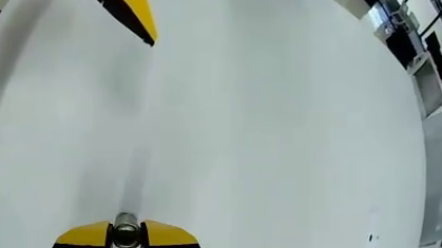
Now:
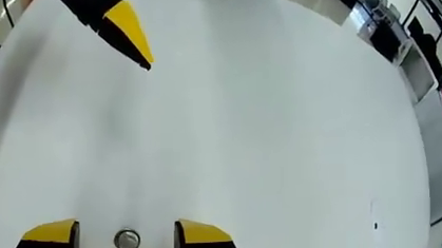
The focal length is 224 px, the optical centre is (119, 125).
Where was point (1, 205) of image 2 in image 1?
out of view
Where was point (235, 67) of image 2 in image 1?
[247, 46]
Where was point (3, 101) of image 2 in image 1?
[4, 63]
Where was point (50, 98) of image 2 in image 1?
[51, 61]
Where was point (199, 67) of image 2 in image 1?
[210, 41]
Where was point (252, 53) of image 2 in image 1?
[266, 35]
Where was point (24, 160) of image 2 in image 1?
[21, 124]
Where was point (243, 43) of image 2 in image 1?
[258, 23]
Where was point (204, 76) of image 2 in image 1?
[213, 51]
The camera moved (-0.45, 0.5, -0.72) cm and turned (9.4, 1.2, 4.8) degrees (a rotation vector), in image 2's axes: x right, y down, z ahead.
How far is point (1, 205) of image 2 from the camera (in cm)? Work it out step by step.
Match in image 1: out of view, so can't triangulate
Depth ≈ 17.3 cm
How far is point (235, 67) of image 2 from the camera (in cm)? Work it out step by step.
Match in image 1: (247, 46)
Lens distortion: too large to triangulate
Depth ≈ 24.3 cm
